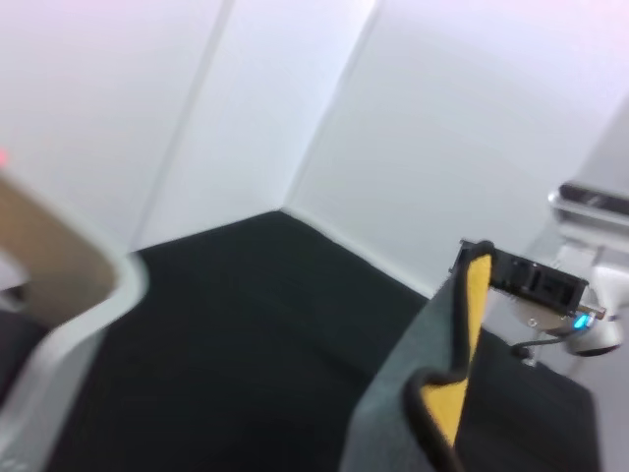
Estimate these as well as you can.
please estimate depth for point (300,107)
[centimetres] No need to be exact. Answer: 93 cm
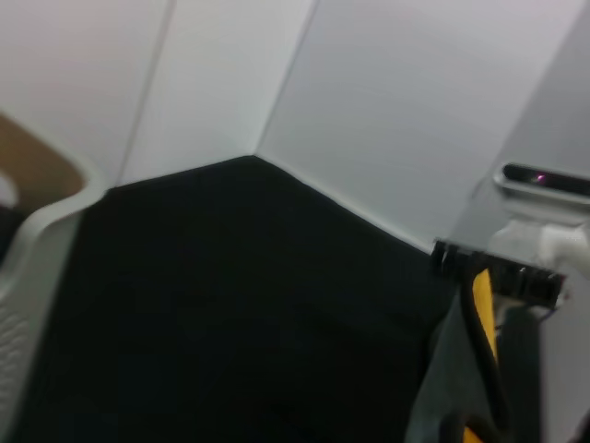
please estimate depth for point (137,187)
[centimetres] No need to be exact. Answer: 78 cm
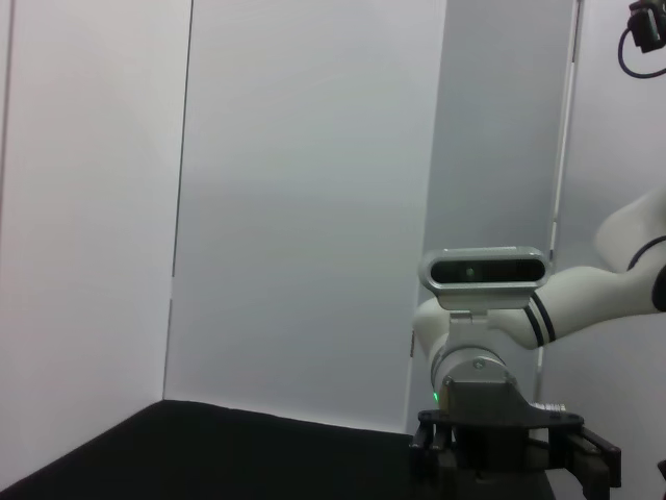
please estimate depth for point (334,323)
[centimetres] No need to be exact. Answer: 95 cm
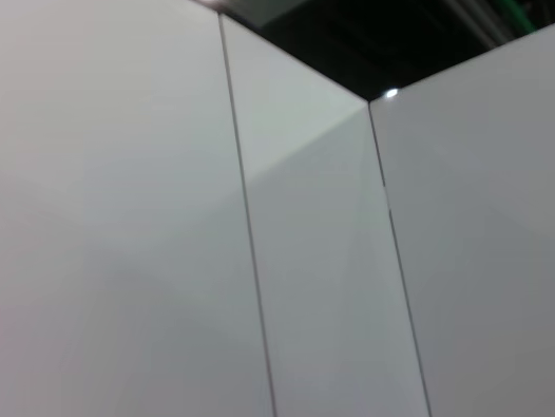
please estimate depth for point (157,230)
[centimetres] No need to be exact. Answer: 62 cm
